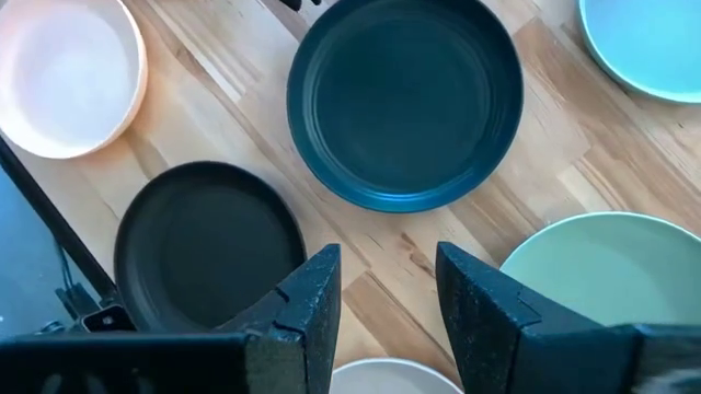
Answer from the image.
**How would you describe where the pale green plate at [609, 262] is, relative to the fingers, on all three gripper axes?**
Right by 20.3 cm / down by 10.0 cm / forward by 16.5 cm

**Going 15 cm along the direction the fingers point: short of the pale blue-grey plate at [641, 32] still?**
Yep

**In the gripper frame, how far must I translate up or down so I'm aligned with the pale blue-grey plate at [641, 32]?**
Up by 8.2 cm

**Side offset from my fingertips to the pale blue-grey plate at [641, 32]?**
Right by 22.9 cm

